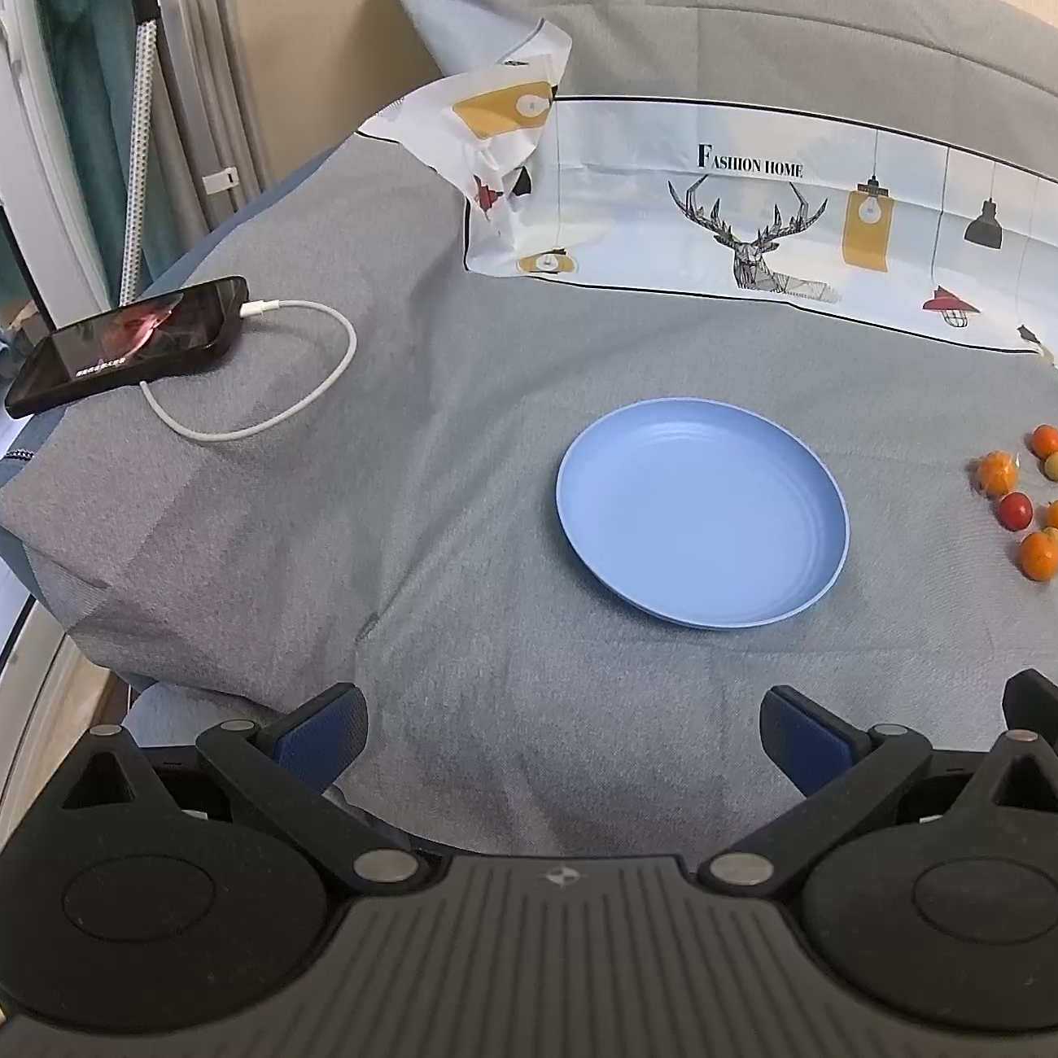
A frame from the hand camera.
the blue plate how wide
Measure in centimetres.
19.7
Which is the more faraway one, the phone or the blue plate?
blue plate
